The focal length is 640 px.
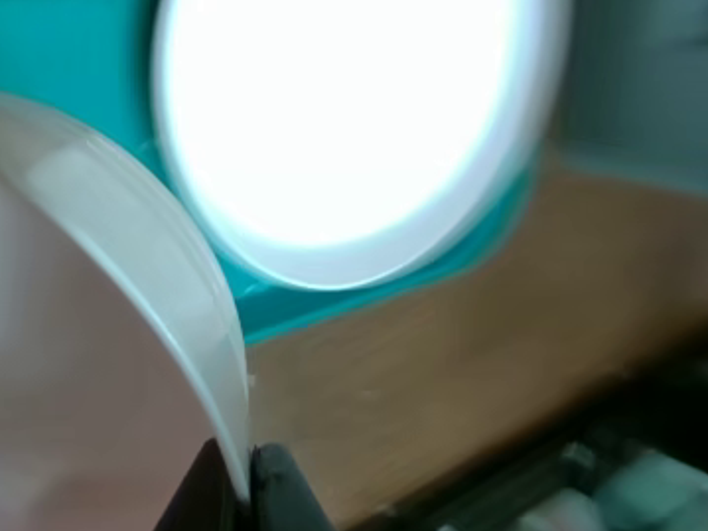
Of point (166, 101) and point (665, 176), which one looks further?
point (665, 176)

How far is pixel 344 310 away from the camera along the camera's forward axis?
0.30 m

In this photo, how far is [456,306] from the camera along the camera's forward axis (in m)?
0.36

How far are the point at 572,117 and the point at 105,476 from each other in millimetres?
304

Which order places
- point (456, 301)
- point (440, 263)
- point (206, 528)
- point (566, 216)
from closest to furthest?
point (206, 528) < point (440, 263) < point (456, 301) < point (566, 216)

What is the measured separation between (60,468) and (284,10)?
17.5 cm

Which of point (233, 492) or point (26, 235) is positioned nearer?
point (233, 492)

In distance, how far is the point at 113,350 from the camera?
0.13m

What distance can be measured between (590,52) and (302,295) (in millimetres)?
188

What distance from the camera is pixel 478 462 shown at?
431 mm

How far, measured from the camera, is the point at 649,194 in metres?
0.43

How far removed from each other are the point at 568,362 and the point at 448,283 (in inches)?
5.68

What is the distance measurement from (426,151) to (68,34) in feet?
0.55

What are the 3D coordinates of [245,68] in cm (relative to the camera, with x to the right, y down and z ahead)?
(-4.0, -7.3, 23.0)

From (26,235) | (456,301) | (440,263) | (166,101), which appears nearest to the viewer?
(26,235)

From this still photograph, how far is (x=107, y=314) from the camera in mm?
125

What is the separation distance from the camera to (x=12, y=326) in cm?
12.8

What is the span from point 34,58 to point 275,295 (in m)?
0.14

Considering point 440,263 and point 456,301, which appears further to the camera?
point 456,301

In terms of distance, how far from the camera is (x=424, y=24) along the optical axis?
10.73 inches

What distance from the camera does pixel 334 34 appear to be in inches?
9.79

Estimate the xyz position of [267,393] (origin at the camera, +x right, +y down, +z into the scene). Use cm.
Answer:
(-4.2, 6.1, 30.4)

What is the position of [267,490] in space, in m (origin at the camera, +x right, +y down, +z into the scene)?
(-0.010, 0.026, 0.075)
